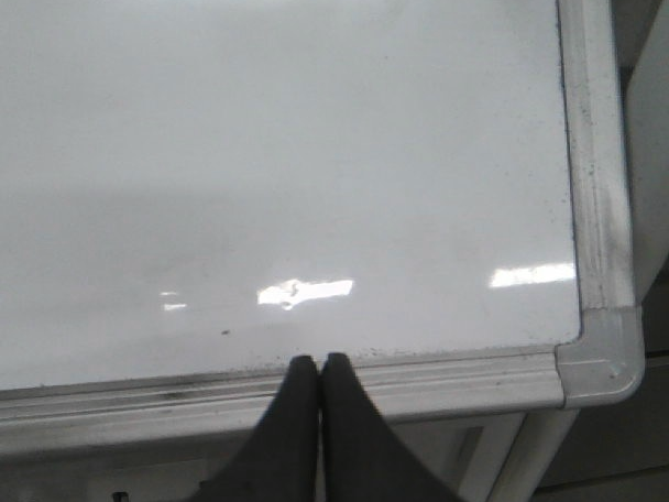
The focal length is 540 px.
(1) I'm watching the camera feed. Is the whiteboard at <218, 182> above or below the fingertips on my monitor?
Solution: Above.
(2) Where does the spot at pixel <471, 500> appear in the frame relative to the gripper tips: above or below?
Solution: Below.
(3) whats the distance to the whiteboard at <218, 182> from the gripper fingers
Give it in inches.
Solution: 3.9 in.
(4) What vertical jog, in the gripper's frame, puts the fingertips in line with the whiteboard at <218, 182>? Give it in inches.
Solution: Up 1.0 in.
